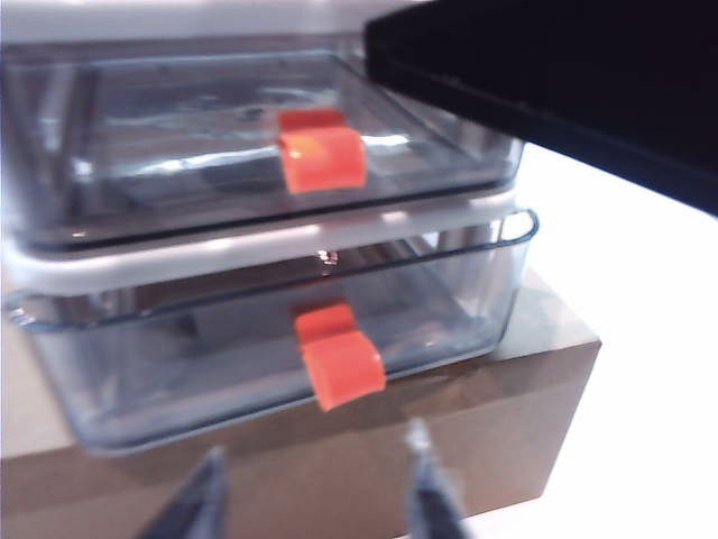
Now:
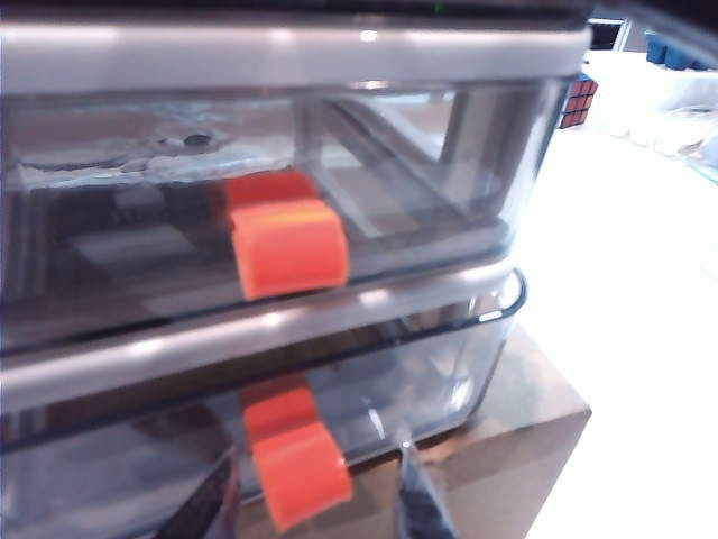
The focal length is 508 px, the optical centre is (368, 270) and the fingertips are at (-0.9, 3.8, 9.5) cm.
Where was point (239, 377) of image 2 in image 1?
[288, 280]
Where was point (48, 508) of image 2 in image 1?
[138, 388]
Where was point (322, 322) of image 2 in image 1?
[352, 231]
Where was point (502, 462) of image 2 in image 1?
[522, 385]
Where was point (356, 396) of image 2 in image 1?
[389, 316]
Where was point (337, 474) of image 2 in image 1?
[373, 366]
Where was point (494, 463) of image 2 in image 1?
[514, 385]
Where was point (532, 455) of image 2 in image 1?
[550, 380]
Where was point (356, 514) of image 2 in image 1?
[389, 422]
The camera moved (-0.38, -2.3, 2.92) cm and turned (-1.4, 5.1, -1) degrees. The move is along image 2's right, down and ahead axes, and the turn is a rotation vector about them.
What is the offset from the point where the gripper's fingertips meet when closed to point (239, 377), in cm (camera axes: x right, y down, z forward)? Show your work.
In image 1: (288, 280)
Lens distortion: small
With the camera's turn undone = (288, 280) rotated by (1.4, -5.1, 1) degrees = (241, 266)
Shift in y = 266 − 377 = -111 px
Pixels from centre = 266 − 270 = -4 px
Depth = (focal length × move down − pixels from centre × move ahead) ÷ shift = (508 × (-2.3) − (-4) × 2.92) ÷ (-111) = (-1168.4 − (-11.68)) ÷ (-111) = -1156.72 ÷ (-111) = 10.4 cm
Right of the camera = (x − centre x) × depth ÷ focal length = (239 − 368) × 10.4 ÷ 508 = -2.6 cm
Down from the camera = (y − centre y) × depth ÷ focal length = (377 − 270) × 10.4 ÷ 508 = 2.2 cm
Offset = (right, down, depth) − fingertips = (-2.6, 2.2, 10.4) − (-0.9, 3.8, 9.5) = (-1.7, -1.6, 0.9) cm
Between the fingers? no
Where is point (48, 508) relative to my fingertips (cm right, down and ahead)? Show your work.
In image 1: (138, 388)
Lens distortion: small
With the camera's turn undone = (138, 388) rotated by (1.4, -5.1, 1) degrees = (80, 376)
Shift in y = 376 − 508 = -132 px
Pixels from centre = 376 − 270 = 106 px
Depth = (focal length × move down − pixels from centre × move ahead) ÷ shift = (508 × (-2.3) − 106 × 2.92) ÷ (-132) = (-1168.4 − 309.52) ÷ (-132) = -1477.92 ÷ (-132) = 11.2 cm
Right of the camera = (x − centre x) × depth ÷ focal length = (48 − 368) × 11.2 ÷ 508 = -7.1 cm
Down from the camera = (y − centre y) × depth ÷ focal length = (508 − 270) × 11.2 ÷ 508 = 5.2 cm
Offset = (right, down, depth) − fingertips = (-7.1, 5.2, 11.2) − (-0.9, 3.8, 9.5) = (-6.2, 1.4, 1.7) cm
Between the fingers? no
